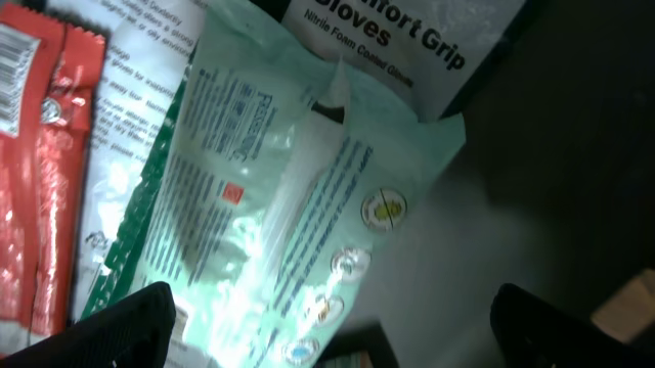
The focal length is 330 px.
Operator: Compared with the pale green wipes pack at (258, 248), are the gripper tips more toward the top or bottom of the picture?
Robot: Bottom.
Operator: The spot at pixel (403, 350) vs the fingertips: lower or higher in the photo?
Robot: Lower.
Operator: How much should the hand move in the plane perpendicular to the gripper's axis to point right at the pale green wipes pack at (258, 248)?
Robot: 20 mm to the left, 12 mm up.
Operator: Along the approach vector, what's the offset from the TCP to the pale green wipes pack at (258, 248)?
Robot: 8 mm.
